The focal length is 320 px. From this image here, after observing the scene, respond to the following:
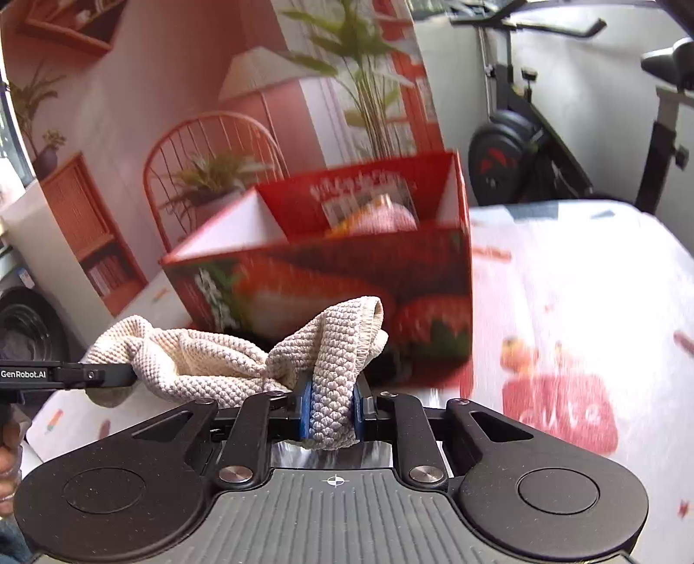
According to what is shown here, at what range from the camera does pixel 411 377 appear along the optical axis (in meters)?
0.27

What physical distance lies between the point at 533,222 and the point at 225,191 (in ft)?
2.58

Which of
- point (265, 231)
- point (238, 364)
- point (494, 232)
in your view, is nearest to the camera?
point (238, 364)

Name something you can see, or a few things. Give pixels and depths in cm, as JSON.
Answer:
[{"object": "white cloth", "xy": [333, 362], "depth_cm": 13.1}, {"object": "exercise bike", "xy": [542, 122], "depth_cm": 71.4}]

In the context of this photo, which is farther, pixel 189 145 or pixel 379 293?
pixel 189 145

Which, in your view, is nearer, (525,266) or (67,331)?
(525,266)

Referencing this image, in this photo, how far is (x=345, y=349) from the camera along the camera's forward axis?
0.13 metres

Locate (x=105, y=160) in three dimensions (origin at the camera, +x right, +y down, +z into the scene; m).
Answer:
(-0.658, -0.416, 0.706)

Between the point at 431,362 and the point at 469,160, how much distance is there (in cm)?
119.7

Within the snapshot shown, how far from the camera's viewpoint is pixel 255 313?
0.32 m

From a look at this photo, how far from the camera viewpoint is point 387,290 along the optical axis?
0.25 m

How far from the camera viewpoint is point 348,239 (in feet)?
0.75

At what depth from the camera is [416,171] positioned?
15.31 inches

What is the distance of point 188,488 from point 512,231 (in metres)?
0.48

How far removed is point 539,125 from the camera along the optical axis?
2.412 ft

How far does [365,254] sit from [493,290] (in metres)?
0.18

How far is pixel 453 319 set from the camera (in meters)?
0.24

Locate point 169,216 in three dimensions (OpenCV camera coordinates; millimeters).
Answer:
(-482, -259, 857)
